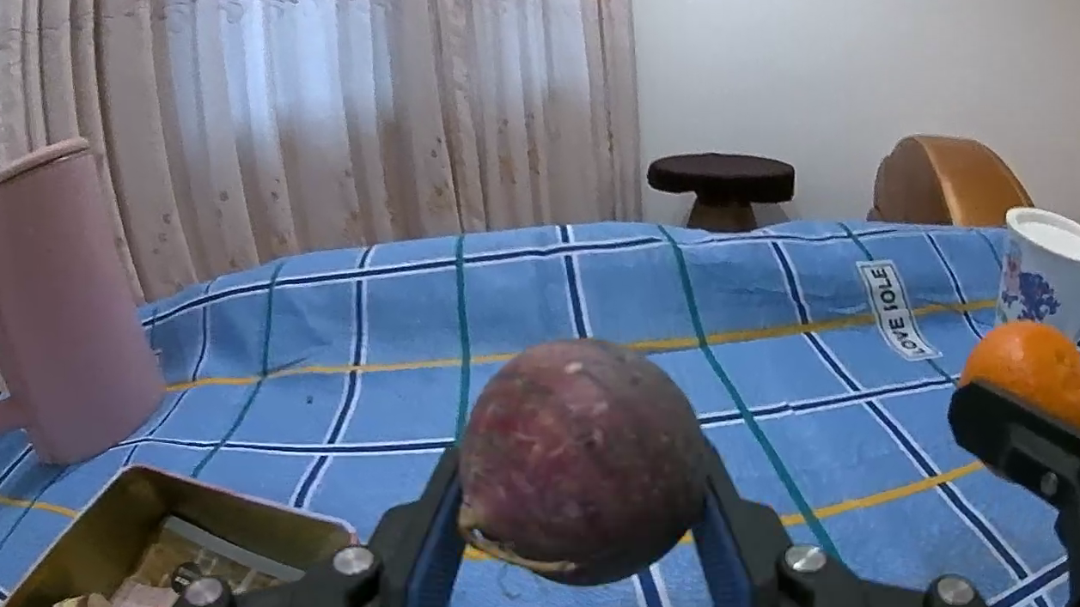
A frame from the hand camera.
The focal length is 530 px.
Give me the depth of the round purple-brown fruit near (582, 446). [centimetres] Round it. about 8 cm
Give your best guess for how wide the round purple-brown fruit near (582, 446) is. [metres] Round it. about 0.05 m
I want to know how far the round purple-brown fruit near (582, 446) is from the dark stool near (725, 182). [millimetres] about 1985 mm
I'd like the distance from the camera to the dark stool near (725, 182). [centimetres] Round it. about 190 cm
